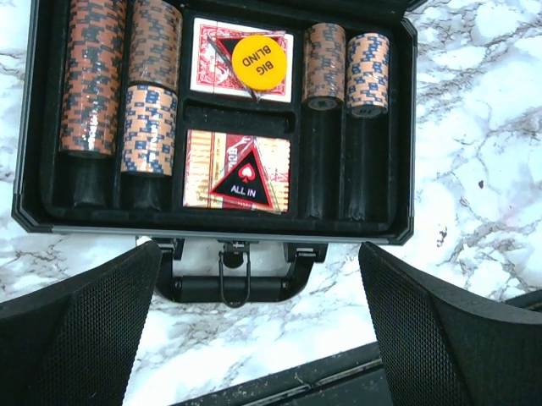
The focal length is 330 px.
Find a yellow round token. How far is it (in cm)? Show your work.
Location: (258, 58)
Endpoints: (239, 41), (279, 82)
Size in pixels = sqrt((279 - 239)^2 + (82 - 41)^2) = 57 px
Real size: about 4.8 cm
Distance = focal length * real size / size in pixels = 330 * 4.8 / 57 = 27.8 cm
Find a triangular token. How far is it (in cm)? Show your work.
Location: (243, 185)
Endpoints: (231, 169), (270, 208)
Size in pixels = sqrt((270 - 231)^2 + (208 - 169)^2) = 55 px
Real size: about 4.8 cm
Distance = focal length * real size / size in pixels = 330 * 4.8 / 55 = 28.8 cm
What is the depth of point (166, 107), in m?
0.26
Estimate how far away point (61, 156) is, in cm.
25.2
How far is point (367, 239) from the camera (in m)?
0.29
